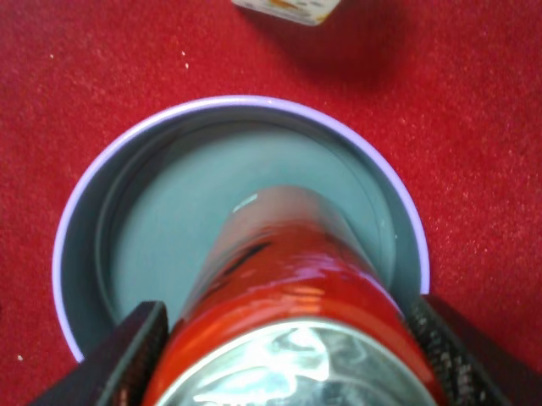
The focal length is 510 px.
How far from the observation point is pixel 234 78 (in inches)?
8.75

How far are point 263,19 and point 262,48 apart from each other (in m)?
0.011

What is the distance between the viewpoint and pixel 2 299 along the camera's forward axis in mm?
239

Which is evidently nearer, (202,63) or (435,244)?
(202,63)

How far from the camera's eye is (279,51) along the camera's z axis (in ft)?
0.725

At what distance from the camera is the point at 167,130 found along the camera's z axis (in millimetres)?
213

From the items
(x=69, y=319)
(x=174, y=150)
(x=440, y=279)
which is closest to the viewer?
(x=69, y=319)

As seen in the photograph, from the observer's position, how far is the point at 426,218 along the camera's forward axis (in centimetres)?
23.9

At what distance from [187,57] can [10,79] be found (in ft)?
0.247

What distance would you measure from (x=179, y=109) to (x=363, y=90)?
3.26 inches

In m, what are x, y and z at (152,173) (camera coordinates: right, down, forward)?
(-0.053, -0.013, 0.227)

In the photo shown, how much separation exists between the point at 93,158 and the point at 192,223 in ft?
0.169

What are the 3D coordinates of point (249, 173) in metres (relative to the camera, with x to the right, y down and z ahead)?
(-0.011, -0.014, 0.231)

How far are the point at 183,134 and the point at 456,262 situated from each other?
0.458ft

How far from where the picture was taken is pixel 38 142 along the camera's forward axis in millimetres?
225

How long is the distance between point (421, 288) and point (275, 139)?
0.088 meters

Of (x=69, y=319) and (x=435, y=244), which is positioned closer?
(x=69, y=319)

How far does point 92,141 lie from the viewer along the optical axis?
0.226 meters

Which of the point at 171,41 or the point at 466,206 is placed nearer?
the point at 171,41

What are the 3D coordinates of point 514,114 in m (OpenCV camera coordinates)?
(0.108, -0.040, 0.233)

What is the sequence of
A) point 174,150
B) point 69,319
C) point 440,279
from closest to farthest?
point 69,319, point 174,150, point 440,279

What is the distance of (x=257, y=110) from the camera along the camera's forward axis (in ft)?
0.679

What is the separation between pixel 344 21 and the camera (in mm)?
220
